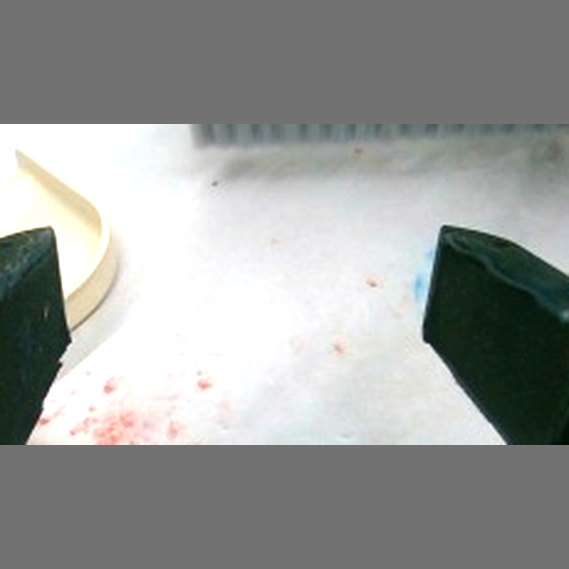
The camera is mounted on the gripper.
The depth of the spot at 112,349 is 18.5 cm.
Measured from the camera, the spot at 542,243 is 20.1 cm away.
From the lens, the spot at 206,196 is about 23.0 cm away.
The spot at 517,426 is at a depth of 8.9 cm.
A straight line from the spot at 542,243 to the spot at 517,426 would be 13.0 cm long.
